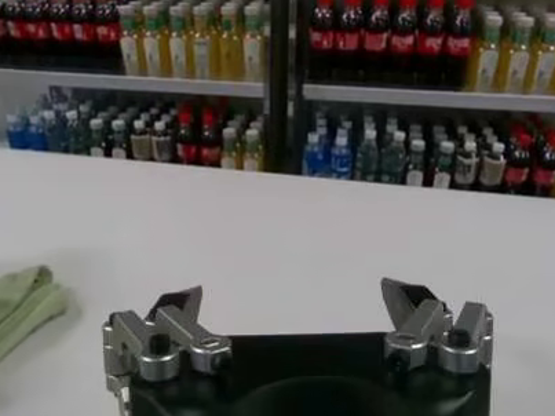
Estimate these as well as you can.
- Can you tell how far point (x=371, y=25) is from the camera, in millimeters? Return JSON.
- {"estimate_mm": 1189}
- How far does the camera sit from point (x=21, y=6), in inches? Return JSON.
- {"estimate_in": 51.4}
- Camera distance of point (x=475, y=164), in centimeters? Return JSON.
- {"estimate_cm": 127.8}
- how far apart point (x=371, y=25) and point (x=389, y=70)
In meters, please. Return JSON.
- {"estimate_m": 0.131}
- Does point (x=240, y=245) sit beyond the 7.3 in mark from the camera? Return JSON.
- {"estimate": true}
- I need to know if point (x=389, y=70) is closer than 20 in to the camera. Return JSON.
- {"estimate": false}
